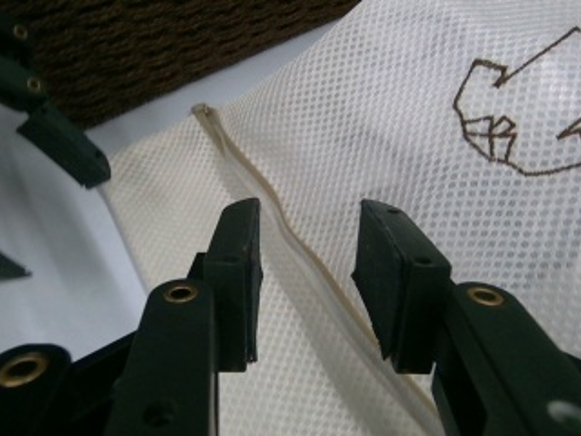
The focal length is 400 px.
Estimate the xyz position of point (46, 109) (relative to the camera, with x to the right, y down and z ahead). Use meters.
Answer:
(-0.101, -0.045, 0.159)

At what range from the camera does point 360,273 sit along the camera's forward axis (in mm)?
104

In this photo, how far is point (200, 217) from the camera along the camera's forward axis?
0.719ft

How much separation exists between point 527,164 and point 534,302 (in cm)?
5.3

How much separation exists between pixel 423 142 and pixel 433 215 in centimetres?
3.2

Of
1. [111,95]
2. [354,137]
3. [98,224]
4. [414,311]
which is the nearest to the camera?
[414,311]

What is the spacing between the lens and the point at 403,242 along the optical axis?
0.08 m

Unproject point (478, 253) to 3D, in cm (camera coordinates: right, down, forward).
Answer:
(7.5, 1.4, 16.1)

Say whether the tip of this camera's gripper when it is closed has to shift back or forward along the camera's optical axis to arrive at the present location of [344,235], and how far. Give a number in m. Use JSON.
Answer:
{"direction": "forward", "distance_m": 0.077}

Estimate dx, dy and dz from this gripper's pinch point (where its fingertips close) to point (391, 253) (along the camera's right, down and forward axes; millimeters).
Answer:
(16, 1, -30)

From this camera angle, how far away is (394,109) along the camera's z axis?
183mm

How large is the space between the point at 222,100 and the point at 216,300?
230 mm

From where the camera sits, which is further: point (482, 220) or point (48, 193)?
point (48, 193)

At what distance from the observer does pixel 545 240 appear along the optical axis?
0.15 m

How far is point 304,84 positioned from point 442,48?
0.07 metres

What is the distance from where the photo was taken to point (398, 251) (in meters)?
0.08

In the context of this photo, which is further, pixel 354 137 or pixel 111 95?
pixel 111 95

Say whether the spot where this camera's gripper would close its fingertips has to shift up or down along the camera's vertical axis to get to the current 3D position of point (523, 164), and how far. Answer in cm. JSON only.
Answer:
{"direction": "up", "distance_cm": 2.7}

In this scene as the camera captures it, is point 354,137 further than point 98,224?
No

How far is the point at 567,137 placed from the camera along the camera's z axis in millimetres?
152

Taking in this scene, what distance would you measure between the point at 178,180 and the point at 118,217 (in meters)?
0.04

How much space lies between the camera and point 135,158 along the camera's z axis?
0.774 ft

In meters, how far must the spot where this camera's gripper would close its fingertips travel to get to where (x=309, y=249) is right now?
0.09

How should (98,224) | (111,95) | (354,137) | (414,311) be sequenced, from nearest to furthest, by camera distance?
(414,311) → (354,137) → (98,224) → (111,95)

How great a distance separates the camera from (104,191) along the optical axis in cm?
23.0

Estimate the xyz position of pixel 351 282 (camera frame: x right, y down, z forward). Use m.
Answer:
(0.028, 0.030, 0.186)

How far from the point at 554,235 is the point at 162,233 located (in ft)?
0.59
